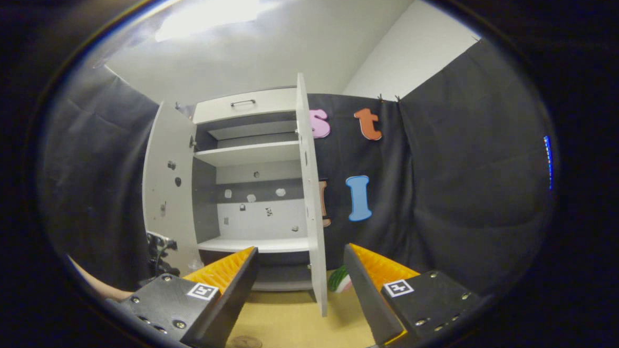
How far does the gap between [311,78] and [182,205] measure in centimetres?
256.9

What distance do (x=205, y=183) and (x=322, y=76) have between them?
2418 millimetres

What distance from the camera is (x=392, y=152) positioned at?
1.037m

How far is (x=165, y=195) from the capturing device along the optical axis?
390mm

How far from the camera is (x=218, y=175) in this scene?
2.855 feet

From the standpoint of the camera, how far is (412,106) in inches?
39.29

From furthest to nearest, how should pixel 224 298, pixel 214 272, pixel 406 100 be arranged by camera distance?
pixel 406 100
pixel 214 272
pixel 224 298

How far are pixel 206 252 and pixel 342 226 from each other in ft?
2.472

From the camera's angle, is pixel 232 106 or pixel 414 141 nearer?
pixel 232 106

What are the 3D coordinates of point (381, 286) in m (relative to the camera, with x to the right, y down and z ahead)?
(0.047, 0.078, 0.076)

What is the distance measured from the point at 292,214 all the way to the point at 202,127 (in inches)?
27.27

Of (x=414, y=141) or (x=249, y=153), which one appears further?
(x=414, y=141)

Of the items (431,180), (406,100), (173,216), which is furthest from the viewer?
(406,100)

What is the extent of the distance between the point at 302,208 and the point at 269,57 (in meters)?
2.113

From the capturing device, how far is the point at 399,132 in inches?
42.31

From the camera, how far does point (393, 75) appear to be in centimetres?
128.7

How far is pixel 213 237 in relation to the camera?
0.709 meters

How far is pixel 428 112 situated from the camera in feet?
2.796

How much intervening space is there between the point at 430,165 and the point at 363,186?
479 millimetres

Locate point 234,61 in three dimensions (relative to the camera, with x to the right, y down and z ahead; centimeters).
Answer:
(-93.3, -167.4, 156.2)

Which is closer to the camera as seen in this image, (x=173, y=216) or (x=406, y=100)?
(x=173, y=216)

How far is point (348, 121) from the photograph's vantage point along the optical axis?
3.484ft

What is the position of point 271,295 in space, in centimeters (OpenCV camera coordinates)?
(-16.8, 65.4, 59.4)
